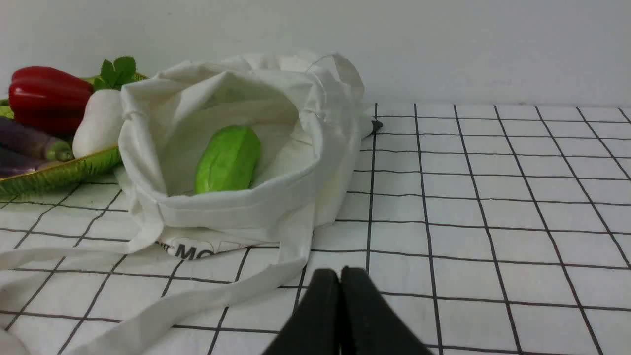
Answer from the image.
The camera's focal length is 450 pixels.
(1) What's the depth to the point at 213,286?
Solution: 12.8 inches
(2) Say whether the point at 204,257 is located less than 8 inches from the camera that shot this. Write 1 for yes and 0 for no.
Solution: 0
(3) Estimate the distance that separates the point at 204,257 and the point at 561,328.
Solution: 11.5 inches
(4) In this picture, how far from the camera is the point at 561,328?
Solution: 3.5 inches
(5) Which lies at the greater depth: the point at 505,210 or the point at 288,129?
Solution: the point at 288,129
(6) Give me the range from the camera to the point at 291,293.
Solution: 12.6 inches
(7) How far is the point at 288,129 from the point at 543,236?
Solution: 10.4 inches
